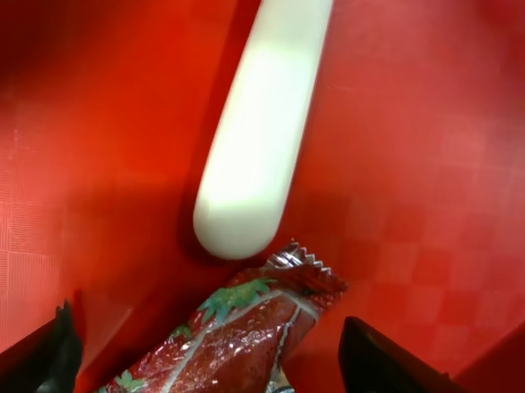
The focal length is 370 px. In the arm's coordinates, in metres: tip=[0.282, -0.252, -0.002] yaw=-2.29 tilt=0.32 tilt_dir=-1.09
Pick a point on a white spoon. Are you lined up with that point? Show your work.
White spoon: at (260, 126)
Going straight down, the gripper lands at: (206, 335)
Gap right in the image: about 0.012 m
Gap up in the image: about 0.053 m
Image right, in the arm's axes = (cos(yaw), sin(yaw)) = (cos(-2.29), sin(-2.29)) = (-0.659, -0.752)
Image up, in the arm's axes = (-sin(yaw), cos(yaw)) = (0.752, -0.659)
Move = gap right * image right + gap up * image up = 0.012 * (-0.659, -0.752) + 0.053 * (0.752, -0.659) = (0.032, -0.044) m
Goal = tip + move = (0.282, -0.252) + (0.032, -0.044) = (0.314, -0.296) m
Length of the move = sqrt(0.032^2 + (-0.044)^2) = 0.054 m
Lined up (within 0.02 m)? 0.054 >= 0.02, so no
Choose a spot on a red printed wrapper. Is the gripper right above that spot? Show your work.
Red printed wrapper: at (238, 324)
Going straight down, the gripper lands at: (206, 335)
Gap right in the image: about 0.007 m
Gap up in the image: about 0.006 m
Image right, in the arm's axes = (cos(yaw), sin(yaw)) = (cos(-2.29), sin(-2.29)) = (-0.659, -0.752)
Image up, in the arm's axes = (-sin(yaw), cos(yaw)) = (0.752, -0.659)
Move = gap right * image right + gap up * image up = 0.007 * (-0.659, -0.752) + 0.006 * (0.752, -0.659) = (0.000, -0.009) m
Goal = tip + move = (0.282, -0.252) + (0.000, -0.009) = (0.282, -0.261) m
Length of the move = sqrt(0.000^2 + (-0.009)^2) = 0.009 m
Lined up (within 0.02 m)? 0.009 < 0.02, so yes
